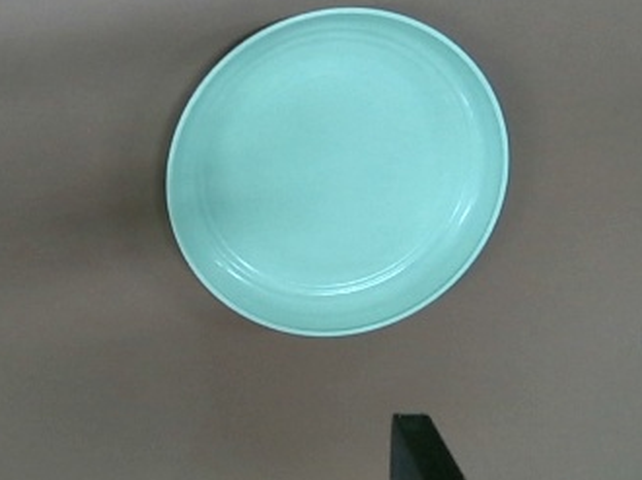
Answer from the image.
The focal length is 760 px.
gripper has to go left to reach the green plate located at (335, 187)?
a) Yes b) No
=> b
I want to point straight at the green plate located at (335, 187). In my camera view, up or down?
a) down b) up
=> b
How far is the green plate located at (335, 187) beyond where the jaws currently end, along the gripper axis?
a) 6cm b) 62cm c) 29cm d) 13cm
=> c
